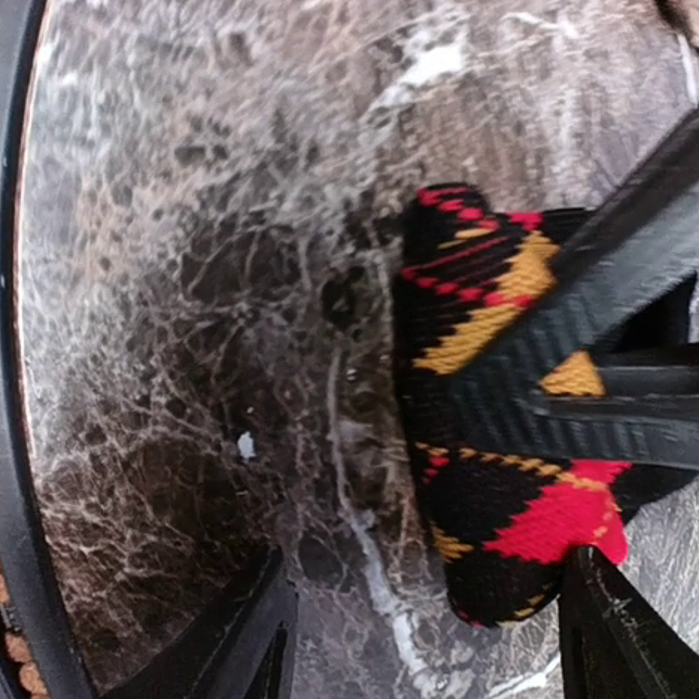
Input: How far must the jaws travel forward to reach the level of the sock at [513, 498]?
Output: Something like 7 mm.
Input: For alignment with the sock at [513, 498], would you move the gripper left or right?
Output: Right, no doubt.
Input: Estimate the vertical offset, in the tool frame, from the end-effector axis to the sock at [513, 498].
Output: Shift 22 mm up.
